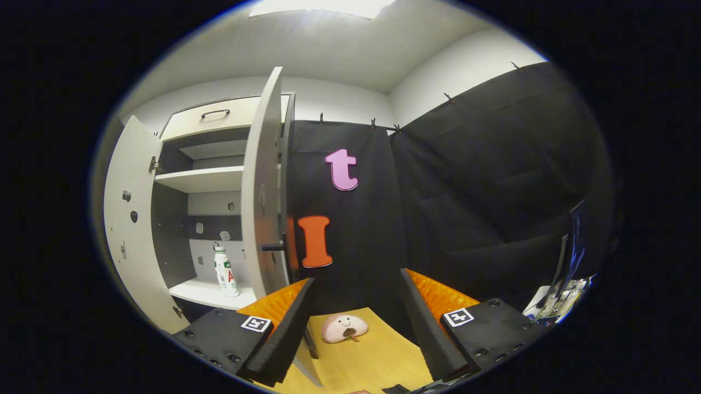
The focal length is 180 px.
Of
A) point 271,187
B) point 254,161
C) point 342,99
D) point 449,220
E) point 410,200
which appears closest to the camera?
point 254,161

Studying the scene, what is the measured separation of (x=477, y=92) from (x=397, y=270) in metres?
1.297

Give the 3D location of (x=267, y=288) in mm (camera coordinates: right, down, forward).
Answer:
(-110, 130, 184)

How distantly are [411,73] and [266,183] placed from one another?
7.899 feet

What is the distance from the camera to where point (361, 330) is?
0.660m

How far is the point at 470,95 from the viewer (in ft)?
2.077

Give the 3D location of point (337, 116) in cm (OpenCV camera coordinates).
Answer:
(-15.3, -101.6, 166.2)

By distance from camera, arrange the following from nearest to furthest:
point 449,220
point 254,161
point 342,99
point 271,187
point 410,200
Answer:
point 254,161 < point 271,187 < point 449,220 < point 410,200 < point 342,99

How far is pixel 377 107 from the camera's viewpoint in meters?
1.869

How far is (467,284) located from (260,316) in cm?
98.6

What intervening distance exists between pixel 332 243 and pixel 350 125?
870mm

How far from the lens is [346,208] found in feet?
3.172

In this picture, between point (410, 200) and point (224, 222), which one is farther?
point (410, 200)

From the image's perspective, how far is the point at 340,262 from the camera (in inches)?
35.94

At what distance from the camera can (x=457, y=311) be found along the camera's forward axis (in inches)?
2.53

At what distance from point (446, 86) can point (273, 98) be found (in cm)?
181.1

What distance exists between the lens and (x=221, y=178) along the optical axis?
1.439 feet

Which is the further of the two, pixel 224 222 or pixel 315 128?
pixel 315 128

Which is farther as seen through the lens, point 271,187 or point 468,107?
point 468,107

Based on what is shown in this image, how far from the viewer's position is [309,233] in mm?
878

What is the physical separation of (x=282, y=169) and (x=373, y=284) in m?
0.898

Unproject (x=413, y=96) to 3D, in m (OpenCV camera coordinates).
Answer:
(0.718, -1.370, 1.597)

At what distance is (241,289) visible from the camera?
1.707 feet
